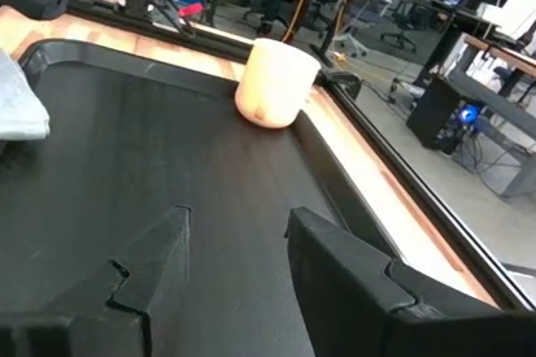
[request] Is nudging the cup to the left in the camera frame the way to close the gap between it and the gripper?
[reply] yes
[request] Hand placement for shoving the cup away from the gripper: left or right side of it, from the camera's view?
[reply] left
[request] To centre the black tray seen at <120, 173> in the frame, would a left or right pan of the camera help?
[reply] left
